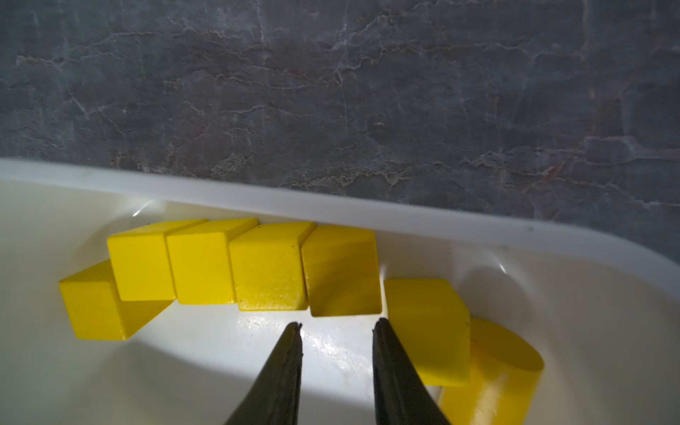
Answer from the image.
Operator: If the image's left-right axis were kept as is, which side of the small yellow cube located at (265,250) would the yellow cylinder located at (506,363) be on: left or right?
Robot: Right
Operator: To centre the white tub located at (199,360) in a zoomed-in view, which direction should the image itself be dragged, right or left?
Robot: Right
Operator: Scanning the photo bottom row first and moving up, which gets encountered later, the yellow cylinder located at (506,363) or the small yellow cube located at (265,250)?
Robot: The small yellow cube
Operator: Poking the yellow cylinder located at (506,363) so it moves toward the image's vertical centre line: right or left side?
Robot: Right
